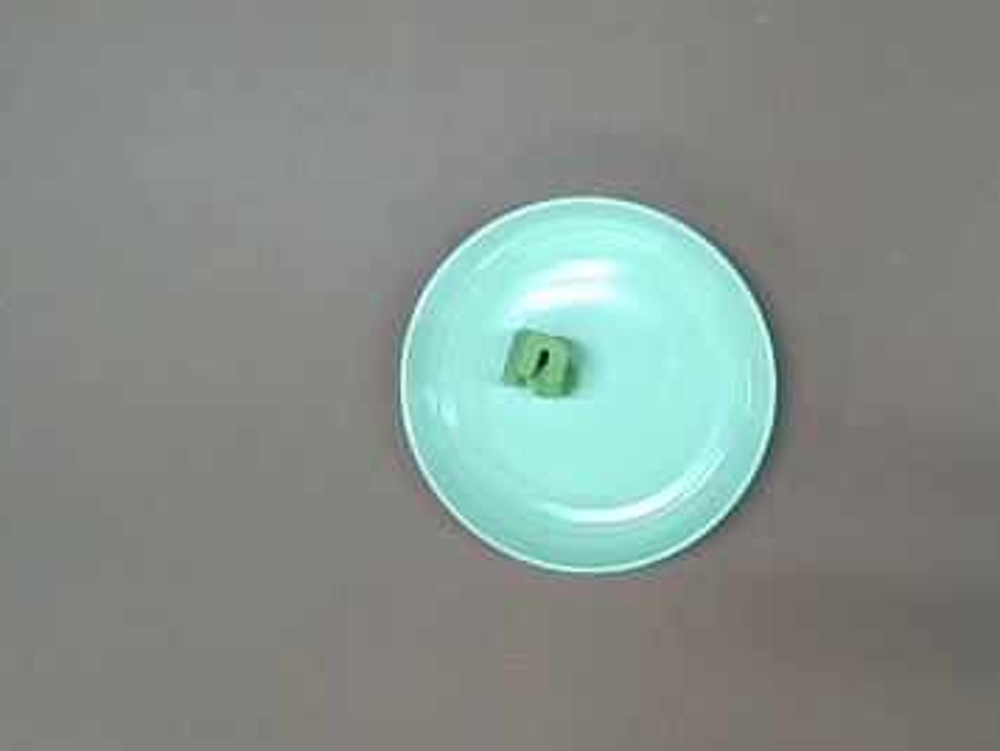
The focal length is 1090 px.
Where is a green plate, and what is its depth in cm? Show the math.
Pixel: (603, 474)
Edges: (401, 383), (774, 383)
Span in pixels = 774 - 401 = 373 px
True span ≈ 19.9 cm
Depth = focal length · true span / span in pixels = 1090 · 19.9 / 373 = 58.2 cm
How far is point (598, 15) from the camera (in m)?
0.574
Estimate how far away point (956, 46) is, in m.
0.566
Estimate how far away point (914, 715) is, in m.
0.616
